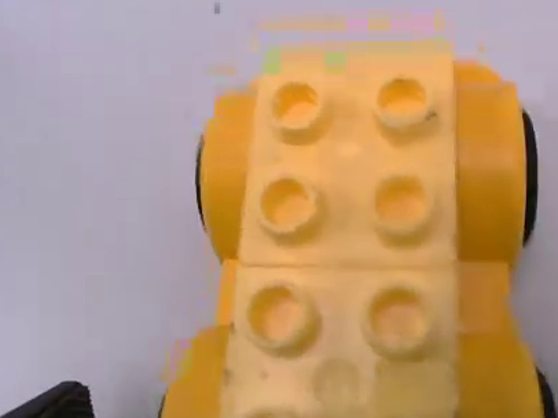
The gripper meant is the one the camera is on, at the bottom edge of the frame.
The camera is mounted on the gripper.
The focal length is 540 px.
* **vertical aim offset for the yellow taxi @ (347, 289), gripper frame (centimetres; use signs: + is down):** -3
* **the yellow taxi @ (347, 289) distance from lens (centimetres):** 7
